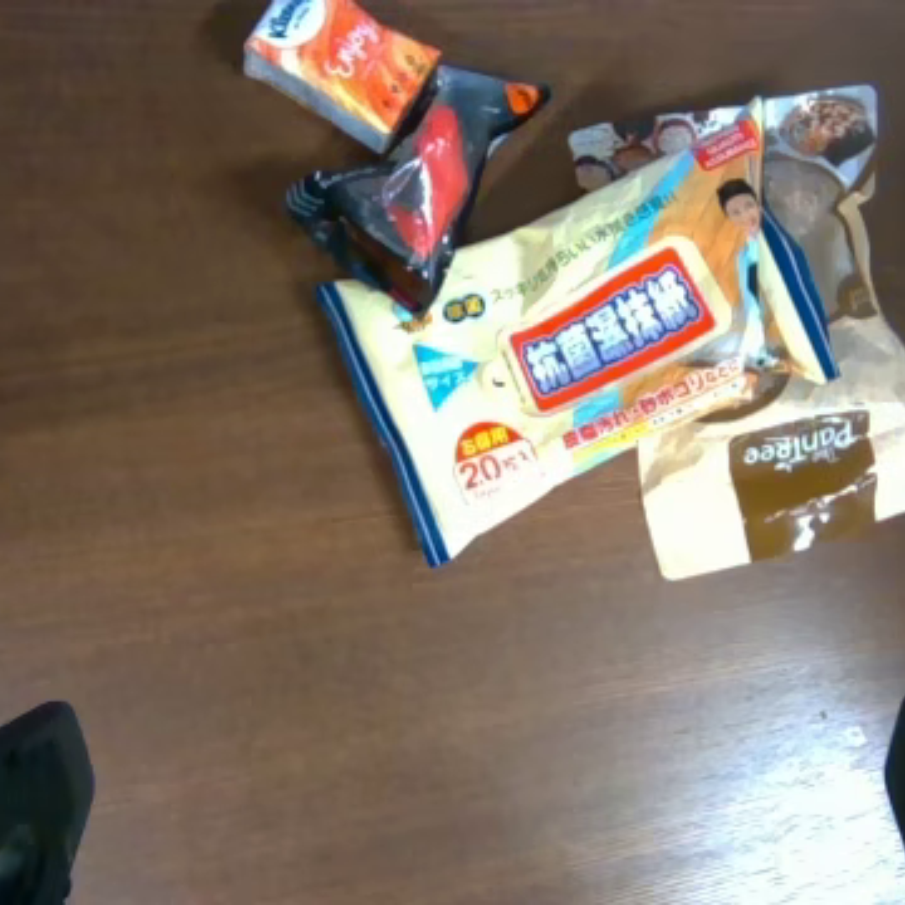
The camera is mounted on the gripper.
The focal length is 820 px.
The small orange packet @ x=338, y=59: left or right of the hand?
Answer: left
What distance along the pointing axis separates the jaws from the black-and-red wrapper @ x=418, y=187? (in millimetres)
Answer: about 305 millimetres
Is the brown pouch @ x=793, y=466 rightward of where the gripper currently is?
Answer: yep
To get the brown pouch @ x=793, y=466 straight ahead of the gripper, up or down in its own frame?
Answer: down
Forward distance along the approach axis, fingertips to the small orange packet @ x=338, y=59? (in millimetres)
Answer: about 326 millimetres
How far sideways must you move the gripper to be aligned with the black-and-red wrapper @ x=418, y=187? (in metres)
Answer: left by 0.033 metres
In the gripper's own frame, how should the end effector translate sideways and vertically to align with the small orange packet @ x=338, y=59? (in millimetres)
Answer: left by 69 millimetres and up by 71 millimetres
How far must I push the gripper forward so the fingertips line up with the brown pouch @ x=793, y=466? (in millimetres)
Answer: about 281 millimetres
